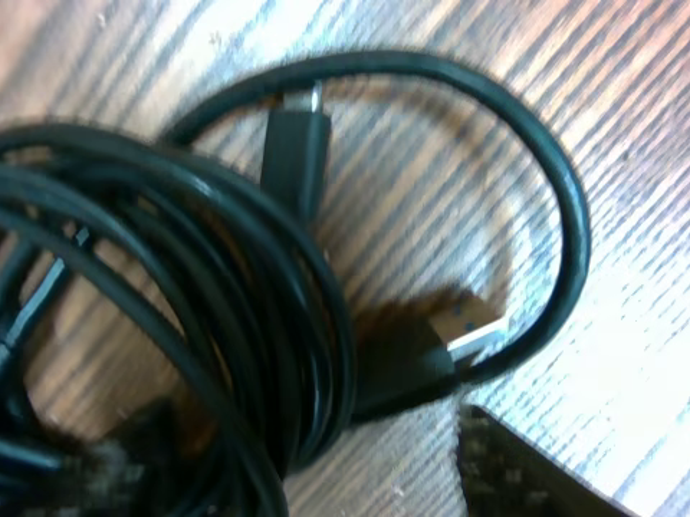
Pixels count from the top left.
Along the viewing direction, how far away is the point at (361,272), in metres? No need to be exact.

The depth is 0.10 m.

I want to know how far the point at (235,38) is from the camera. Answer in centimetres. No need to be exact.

Maybe 9 cm.

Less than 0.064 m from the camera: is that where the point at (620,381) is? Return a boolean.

False

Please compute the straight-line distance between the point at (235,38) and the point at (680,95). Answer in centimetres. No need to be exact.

Estimated: 9 cm.

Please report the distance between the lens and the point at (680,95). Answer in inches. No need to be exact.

The camera is 4 in from the point at (680,95).

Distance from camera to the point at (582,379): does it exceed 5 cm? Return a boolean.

True

